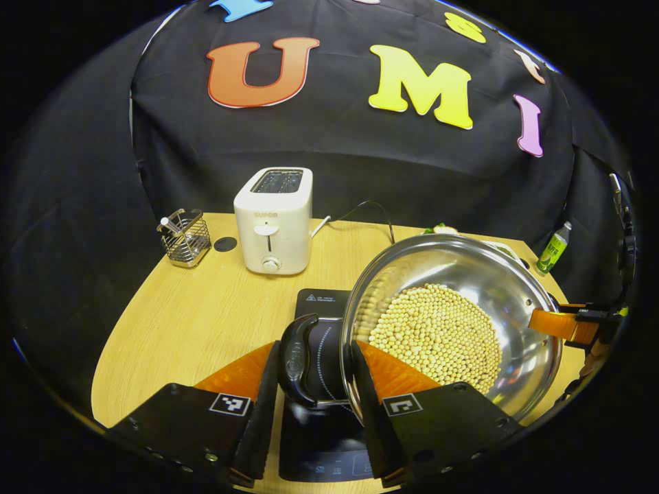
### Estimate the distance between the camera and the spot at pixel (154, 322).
26.1 cm.

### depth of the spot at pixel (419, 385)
8.1 cm.

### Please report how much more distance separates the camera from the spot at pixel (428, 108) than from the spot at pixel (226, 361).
21.4 cm.

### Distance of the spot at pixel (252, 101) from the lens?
42.2 cm.

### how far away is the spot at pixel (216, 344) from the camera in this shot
25.7 cm.

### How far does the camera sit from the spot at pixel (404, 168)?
54.9 cm.

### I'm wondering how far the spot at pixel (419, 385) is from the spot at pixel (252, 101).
65.7 cm.

